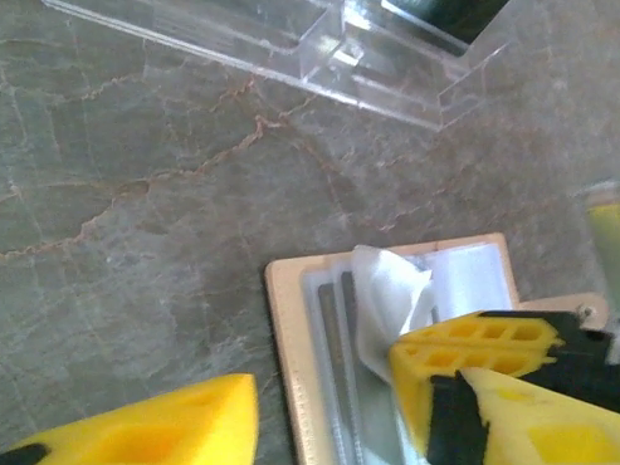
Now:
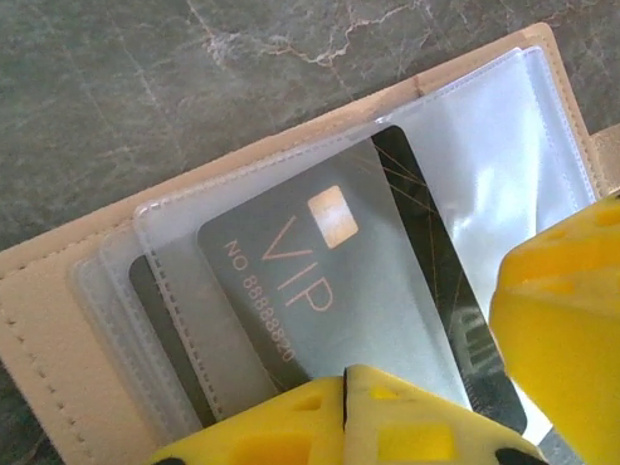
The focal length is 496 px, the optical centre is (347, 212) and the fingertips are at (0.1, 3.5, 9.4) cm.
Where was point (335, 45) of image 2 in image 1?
[390, 222]
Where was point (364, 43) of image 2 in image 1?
[402, 222]
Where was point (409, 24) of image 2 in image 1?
[423, 215]
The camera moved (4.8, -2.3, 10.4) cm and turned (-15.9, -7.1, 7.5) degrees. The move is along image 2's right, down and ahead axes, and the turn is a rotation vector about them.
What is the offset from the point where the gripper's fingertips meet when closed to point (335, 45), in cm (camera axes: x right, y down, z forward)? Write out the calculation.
Same point in image 1: (390, 222)
Lens distortion: small
With the camera's turn undone = (390, 222) rotated by (15.9, 7.1, -7.5) degrees = (447, 70)
Shift in x = 447 - 335 = 112 px
Pixels from centre = 447 - 347 = 100 px
Depth = (focal length · move right - pixels from centre · move ahead) / shift = (496 · 4.8 - 100 · 10.4) / 112 = (2380.8 - 1040) / 112 = 1340.8 / 112 = 12.0 cm
Right of the camera = (x - centre x) · depth / focal length = (335 - 347) · 12.0 / 496 = -0.3 cm
Down from the camera = (y - centre y) · depth / focal length = (45 - 212) · 12.0 / 496 = -4.0 cm
From the fingertips = (right, down, depth) - fingertips = (-0.3, -4.0, 12.0) - (0.1, 3.5, 9.4) = (-0.4, -7.5, 2.6) cm
Between the fingers? no
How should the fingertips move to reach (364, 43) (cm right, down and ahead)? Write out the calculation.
Same point in image 1: (402, 222)
Lens distortion: small
With the camera's turn undone = (402, 222) rotated by (15.9, 7.1, -7.5) degrees = (460, 68)
Shift in x = 460 - 364 = 96 px
Pixels from centre = 460 - 347 = 113 px
Depth = (focal length · move right - pixels from centre · move ahead) / shift = (496 · 4.8 - 113 · 10.4) / 96 = (2380.8 - 1175.2) / 96 = 1205.6 / 96 = 12.6 cm
Right of the camera = (x - centre x) · depth / focal length = (364 - 347) · 12.6 / 496 = 0.4 cm
Down from the camera = (y - centre y) · depth / focal length = (43 - 212) · 12.6 / 496 = -4.3 cm
From the fingertips = (right, down, depth) - fingertips = (0.4, -4.3, 12.6) - (0.1, 3.5, 9.4) = (0.3, -7.8, 3.2) cm
Between the fingers? no
